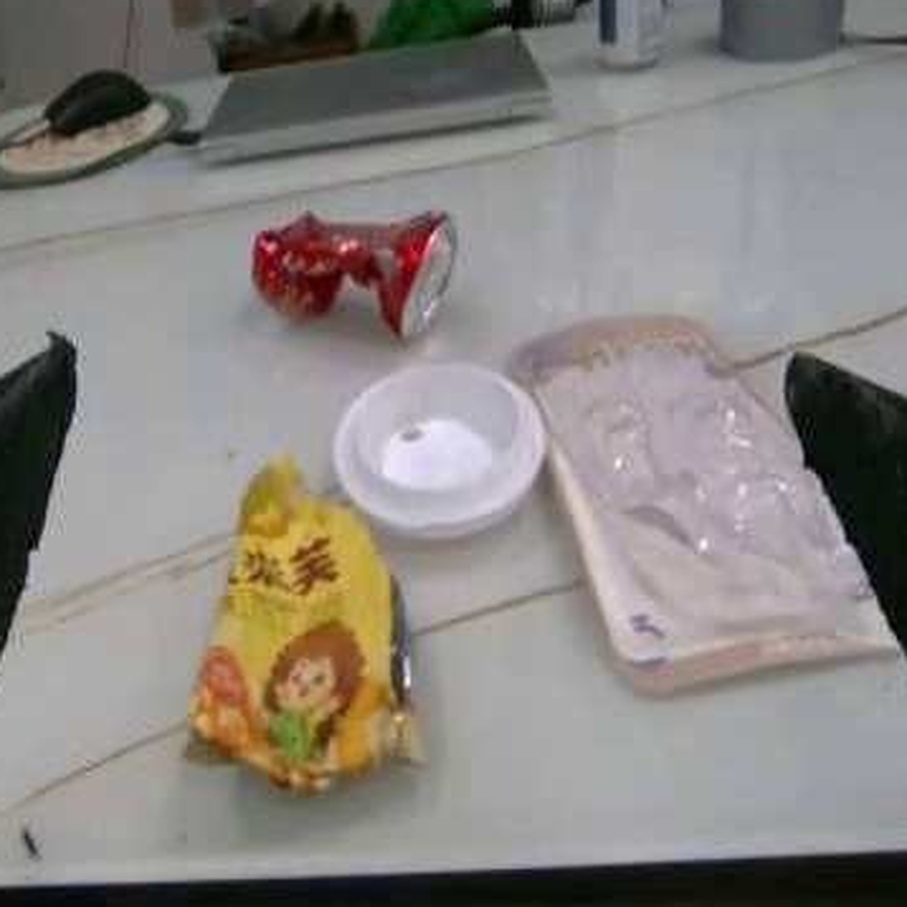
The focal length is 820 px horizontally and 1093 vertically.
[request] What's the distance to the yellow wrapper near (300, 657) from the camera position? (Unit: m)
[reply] 0.285 m
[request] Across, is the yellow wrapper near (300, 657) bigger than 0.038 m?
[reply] Yes
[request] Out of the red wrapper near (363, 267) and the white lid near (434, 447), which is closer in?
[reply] The white lid
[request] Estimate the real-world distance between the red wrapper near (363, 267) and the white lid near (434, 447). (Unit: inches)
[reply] 4.1 in
